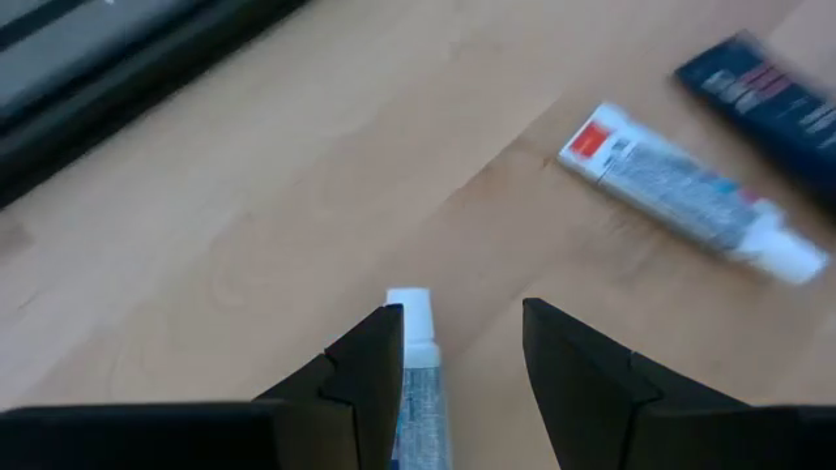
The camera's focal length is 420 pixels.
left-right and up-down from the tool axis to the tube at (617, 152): right by 2.9 in, then up by 1.1 in
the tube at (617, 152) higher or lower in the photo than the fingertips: higher
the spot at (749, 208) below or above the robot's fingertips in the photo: above
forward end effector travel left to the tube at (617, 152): 3.4 in
